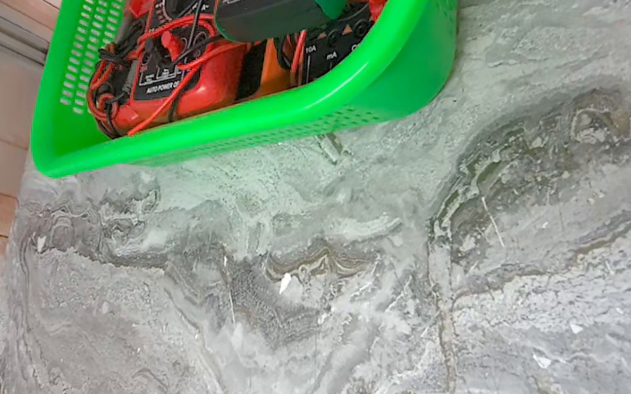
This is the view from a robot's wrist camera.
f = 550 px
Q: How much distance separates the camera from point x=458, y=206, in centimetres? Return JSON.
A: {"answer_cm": 29.7}
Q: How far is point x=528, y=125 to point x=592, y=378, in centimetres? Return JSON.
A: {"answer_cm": 11.3}
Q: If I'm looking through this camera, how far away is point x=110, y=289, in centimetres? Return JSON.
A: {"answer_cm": 50.0}
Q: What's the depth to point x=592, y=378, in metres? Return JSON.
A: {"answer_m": 0.239}
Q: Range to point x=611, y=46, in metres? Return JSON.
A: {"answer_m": 0.267}
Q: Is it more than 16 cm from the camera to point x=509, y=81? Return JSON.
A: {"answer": true}
